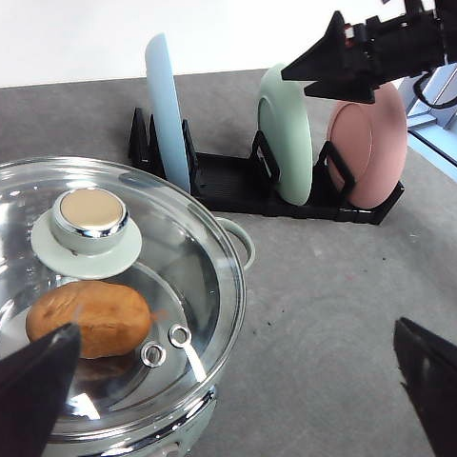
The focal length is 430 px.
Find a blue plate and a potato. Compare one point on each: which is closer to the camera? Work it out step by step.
Blue plate: pixel (159, 75), depth ≈ 47.3 cm
Potato: pixel (110, 313), depth ≈ 34.1 cm
Compare the depths: 34.1 < 47.3
Answer: potato
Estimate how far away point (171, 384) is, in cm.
28.6
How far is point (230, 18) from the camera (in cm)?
90.1
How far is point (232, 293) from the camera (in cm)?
34.7
